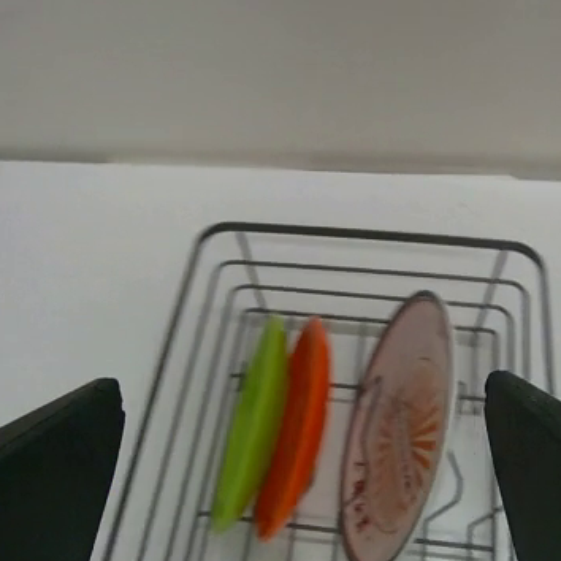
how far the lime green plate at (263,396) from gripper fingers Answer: 20.8 cm from the fingertips.
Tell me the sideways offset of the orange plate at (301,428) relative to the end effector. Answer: About 0.7 cm left.
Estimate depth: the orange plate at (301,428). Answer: Estimated at 35.2 cm.
